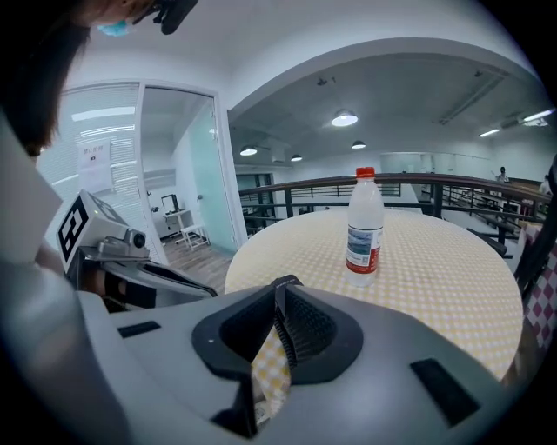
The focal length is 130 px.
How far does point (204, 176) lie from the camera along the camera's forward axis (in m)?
1.851

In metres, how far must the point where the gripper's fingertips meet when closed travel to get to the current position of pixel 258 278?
0.241

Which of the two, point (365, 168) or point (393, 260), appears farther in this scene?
point (393, 260)

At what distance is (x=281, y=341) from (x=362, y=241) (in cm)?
20.5

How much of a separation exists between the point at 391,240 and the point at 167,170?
508.4 centimetres

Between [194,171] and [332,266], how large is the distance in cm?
263.7

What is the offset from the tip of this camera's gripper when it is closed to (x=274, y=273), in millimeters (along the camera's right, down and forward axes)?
(0, 86, 229)

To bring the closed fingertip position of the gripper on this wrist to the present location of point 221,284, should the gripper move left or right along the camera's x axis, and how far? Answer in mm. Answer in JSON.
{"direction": "left", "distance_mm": 720}

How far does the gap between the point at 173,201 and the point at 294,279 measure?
3.829 m

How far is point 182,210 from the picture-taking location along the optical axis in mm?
3145

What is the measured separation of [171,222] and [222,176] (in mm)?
3432

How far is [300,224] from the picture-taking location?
2.284ft

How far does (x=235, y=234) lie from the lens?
1.756 m

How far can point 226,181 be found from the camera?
158.5 centimetres

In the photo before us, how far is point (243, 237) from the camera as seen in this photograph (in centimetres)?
184.8

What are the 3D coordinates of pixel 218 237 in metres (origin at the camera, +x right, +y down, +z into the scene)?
(-1.000, 0.283, 2.135)

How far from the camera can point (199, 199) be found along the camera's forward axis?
6.919ft

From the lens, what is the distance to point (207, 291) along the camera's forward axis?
11.6 centimetres

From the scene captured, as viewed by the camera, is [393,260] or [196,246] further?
[196,246]

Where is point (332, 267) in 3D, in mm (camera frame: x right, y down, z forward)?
(141, 119, 315)

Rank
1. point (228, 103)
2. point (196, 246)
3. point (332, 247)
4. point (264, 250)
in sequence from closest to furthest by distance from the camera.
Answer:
point (332, 247)
point (264, 250)
point (228, 103)
point (196, 246)

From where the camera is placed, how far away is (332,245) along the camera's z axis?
42.2cm

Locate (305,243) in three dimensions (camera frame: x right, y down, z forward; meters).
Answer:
(0.102, 0.083, 0.474)

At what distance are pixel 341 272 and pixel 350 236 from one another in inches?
4.58

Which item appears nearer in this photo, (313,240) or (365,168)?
(365,168)

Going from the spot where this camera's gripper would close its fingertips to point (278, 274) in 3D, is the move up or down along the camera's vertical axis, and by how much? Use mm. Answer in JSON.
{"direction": "down", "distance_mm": 85}

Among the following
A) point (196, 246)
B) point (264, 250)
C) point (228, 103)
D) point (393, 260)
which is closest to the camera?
point (393, 260)
